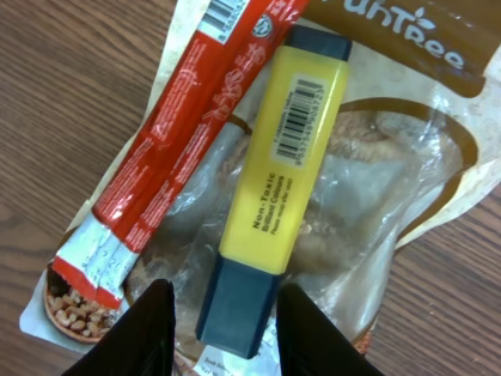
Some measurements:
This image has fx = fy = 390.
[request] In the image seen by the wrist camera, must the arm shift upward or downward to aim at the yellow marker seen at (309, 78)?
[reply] Up.
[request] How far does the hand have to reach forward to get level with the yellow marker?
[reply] 2.0 in.
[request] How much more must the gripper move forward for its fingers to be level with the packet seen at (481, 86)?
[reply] 2.2 in.
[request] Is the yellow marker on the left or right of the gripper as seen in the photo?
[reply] Right.
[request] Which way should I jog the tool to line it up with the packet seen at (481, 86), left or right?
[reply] Right.
